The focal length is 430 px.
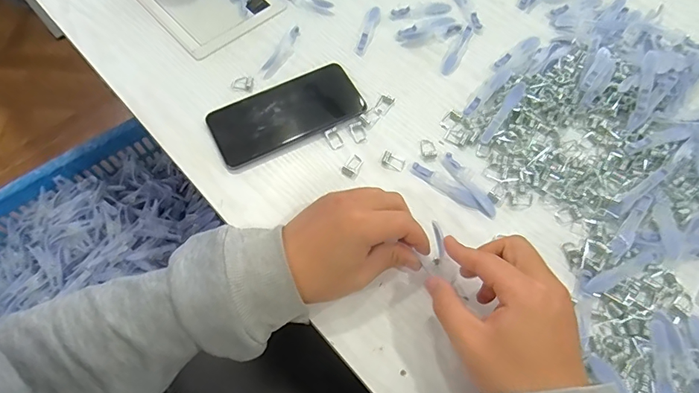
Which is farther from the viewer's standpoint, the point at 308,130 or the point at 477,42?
the point at 477,42

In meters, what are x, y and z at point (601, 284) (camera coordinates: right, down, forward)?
(0.225, 0.079, 0.385)

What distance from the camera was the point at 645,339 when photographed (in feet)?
1.195

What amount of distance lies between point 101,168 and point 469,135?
73.6 centimetres

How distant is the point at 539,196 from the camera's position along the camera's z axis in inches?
16.95

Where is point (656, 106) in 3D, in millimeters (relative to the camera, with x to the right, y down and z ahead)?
(325, -95, 455)

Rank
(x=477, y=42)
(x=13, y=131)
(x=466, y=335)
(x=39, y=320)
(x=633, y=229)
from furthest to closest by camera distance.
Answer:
1. (x=13, y=131)
2. (x=477, y=42)
3. (x=633, y=229)
4. (x=39, y=320)
5. (x=466, y=335)

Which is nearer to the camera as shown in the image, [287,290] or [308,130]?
[287,290]

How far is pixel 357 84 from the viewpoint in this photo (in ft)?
1.582

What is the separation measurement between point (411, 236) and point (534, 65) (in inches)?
10.79

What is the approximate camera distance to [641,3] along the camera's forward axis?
551mm

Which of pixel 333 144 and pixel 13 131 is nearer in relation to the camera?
pixel 333 144

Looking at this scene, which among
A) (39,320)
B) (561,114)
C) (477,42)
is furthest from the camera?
(477,42)

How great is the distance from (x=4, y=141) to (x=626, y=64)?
153.7 centimetres

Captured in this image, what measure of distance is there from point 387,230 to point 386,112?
0.177m

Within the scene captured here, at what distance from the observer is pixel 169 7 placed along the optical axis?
1.781ft

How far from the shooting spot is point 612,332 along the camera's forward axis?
37.1 centimetres

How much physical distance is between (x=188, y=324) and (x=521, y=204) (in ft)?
1.059

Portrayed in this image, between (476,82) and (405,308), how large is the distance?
27.2cm

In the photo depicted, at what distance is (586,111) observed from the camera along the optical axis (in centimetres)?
46.6

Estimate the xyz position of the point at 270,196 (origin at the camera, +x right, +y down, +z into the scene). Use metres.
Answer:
(-0.079, 0.000, 0.431)

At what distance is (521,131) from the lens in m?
0.456

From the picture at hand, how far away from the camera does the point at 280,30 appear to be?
1.710ft
